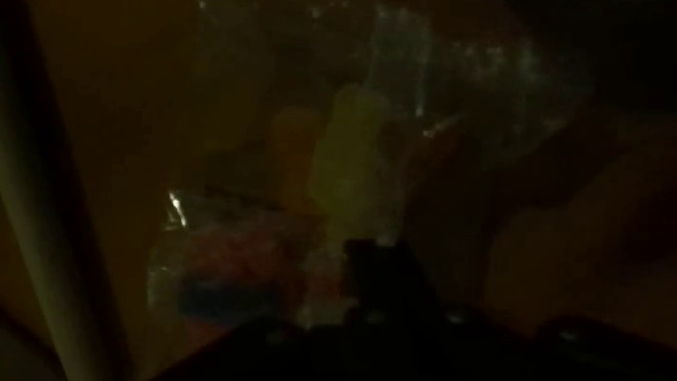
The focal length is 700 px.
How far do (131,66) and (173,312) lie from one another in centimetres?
6.7

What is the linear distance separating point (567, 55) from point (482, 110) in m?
0.024

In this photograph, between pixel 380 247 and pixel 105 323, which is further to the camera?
pixel 105 323

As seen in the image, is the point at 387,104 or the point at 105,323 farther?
the point at 105,323

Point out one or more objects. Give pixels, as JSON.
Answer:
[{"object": "clear plastic packet", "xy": [340, 155]}]

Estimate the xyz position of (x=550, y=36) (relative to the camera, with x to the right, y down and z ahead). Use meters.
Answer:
(0.050, -0.037, 0.175)

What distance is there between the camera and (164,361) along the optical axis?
0.200 meters

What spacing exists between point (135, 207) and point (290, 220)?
42 mm

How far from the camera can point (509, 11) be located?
172 millimetres

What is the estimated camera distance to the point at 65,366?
195 mm

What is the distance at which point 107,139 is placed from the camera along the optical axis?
0.173m

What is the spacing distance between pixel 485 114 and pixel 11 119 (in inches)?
4.56

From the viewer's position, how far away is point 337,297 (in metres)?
0.174

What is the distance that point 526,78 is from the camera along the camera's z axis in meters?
0.175

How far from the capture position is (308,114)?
173 mm

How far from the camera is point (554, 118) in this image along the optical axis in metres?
0.181

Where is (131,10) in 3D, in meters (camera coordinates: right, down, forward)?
(-0.049, -0.042, 0.161)
